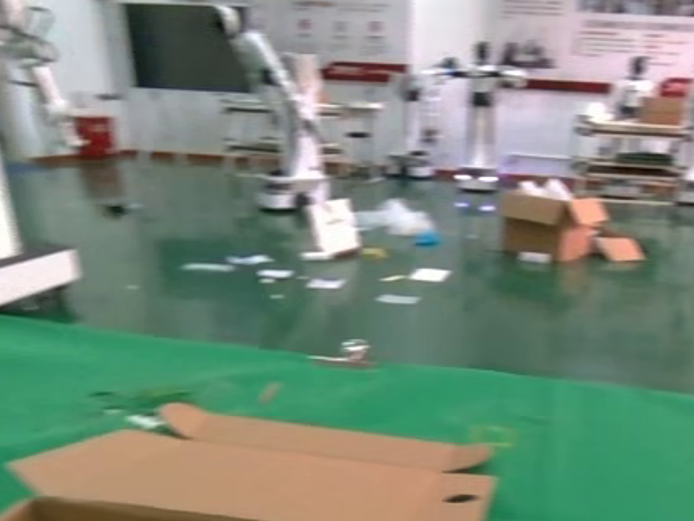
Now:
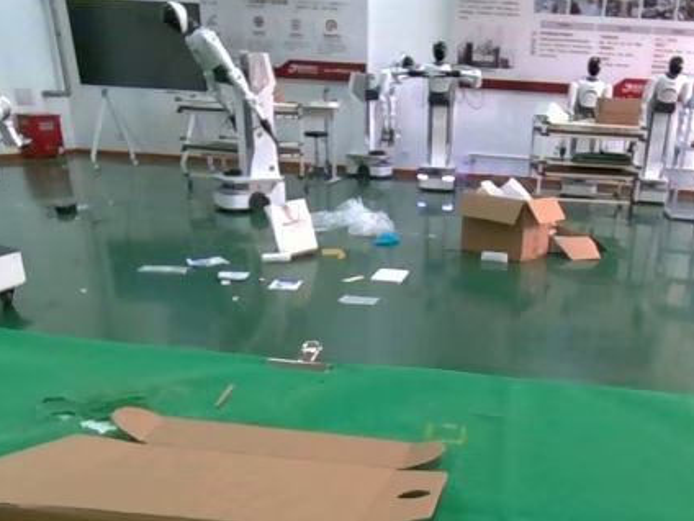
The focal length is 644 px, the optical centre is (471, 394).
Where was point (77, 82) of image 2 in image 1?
[130, 85]
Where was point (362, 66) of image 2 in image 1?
[404, 67]
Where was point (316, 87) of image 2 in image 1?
[359, 88]
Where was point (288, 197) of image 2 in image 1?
[330, 197]
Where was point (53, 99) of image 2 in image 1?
[107, 101]
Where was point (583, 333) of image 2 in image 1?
[623, 335]
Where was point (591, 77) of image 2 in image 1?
[635, 77]
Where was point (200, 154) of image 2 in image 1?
[245, 155]
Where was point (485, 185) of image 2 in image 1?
[525, 186]
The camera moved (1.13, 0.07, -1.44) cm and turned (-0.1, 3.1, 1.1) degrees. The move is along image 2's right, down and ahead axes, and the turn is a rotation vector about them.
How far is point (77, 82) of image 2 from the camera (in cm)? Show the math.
Match in image 1: (130, 85)
Lens distortion: small
Without the rotation = (130, 85) rotated by (0.1, -3.1, -1.1) degrees = (78, 81)
Parallax in x = 78 - 77 = 1 px, too small to triangulate
Depth ~ 543.9 cm
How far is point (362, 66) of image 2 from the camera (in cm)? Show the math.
Match in image 1: (404, 67)
Lens distortion: small
Without the rotation = (404, 67) rotated by (0.1, -3.1, -1.1) degrees = (362, 65)
Parallax in y = 65 - 66 = -1 px, too small to triangulate
Depth ~ 546.8 cm
